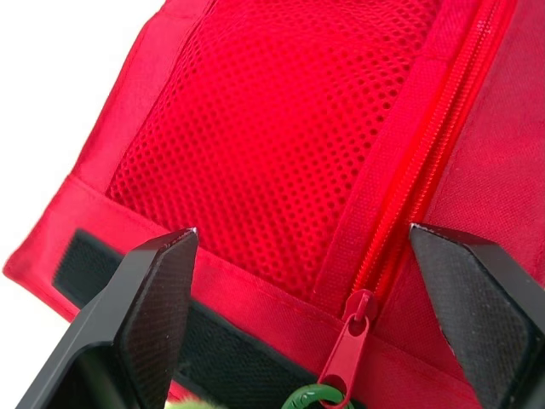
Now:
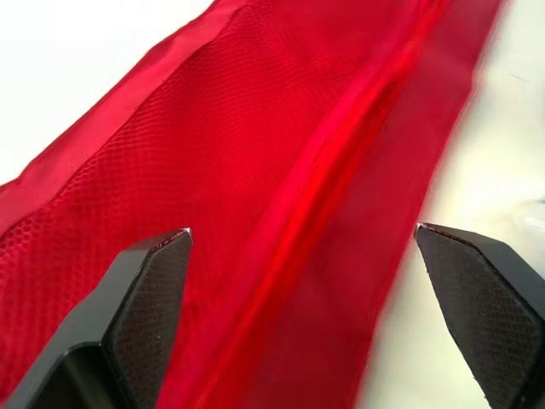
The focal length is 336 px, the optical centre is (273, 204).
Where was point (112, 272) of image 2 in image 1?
on the gripper
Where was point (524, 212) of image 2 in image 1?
out of view
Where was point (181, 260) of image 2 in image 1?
on the gripper
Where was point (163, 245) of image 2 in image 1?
on the gripper
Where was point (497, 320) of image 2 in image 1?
on the gripper
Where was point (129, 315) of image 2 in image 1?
on the gripper
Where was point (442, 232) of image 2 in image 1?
on the gripper
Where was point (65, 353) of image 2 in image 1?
on the gripper
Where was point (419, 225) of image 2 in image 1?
on the gripper
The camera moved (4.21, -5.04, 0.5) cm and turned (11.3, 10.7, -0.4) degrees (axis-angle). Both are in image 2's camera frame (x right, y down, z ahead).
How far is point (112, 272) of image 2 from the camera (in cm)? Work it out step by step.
Match in image 1: it moves with the camera, so can't triangulate
Depth ~ 7.2 cm
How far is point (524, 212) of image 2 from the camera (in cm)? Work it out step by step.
Match in image 1: out of view, so can't triangulate
Depth ~ 14.0 cm
